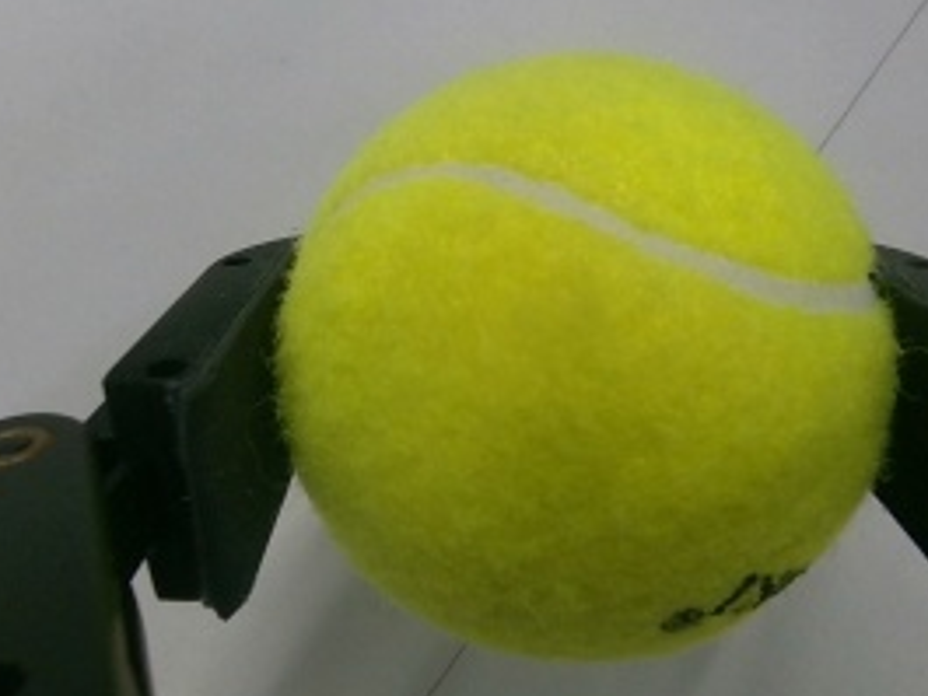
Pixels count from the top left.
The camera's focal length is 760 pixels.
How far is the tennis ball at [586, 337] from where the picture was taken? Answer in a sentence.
Relative to the camera, the tennis ball at [586, 337] sits at a depth of 69 mm.
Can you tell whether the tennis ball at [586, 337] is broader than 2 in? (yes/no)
yes
